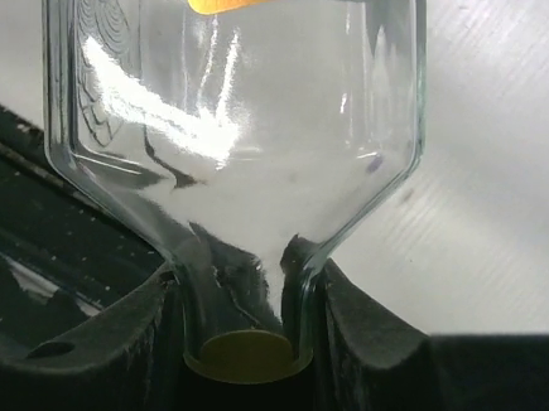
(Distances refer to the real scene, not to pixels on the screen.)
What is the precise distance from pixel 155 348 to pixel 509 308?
289 millimetres

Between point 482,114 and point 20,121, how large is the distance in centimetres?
27.5

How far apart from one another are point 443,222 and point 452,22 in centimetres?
11.3

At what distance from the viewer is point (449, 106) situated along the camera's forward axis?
270mm

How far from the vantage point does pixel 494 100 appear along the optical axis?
265mm

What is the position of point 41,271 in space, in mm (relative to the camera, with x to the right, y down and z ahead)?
(-161, 46, 341)

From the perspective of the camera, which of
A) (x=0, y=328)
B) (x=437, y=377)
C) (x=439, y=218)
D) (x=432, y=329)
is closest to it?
(x=437, y=377)

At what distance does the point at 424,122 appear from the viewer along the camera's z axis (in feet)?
0.898

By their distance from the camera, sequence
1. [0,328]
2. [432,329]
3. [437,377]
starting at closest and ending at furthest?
[437,377] < [432,329] < [0,328]

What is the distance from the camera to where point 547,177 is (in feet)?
0.908

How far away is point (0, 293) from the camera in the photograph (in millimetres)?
351

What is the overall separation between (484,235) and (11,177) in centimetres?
29.7

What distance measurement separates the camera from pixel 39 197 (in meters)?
0.321

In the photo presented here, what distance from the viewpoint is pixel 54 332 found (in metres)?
0.357

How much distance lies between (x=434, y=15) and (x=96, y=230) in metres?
0.241

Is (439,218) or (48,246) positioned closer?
(439,218)

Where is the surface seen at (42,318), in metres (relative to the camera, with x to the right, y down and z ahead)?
(-0.166, 0.081, 0.354)

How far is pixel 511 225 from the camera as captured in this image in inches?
11.39

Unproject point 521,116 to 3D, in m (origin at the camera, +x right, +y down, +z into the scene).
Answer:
(0.135, -0.048, 0.267)

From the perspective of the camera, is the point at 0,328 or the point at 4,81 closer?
the point at 4,81

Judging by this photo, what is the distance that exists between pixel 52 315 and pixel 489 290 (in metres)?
0.295

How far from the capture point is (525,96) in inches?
10.35

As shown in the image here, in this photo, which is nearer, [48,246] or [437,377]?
[437,377]
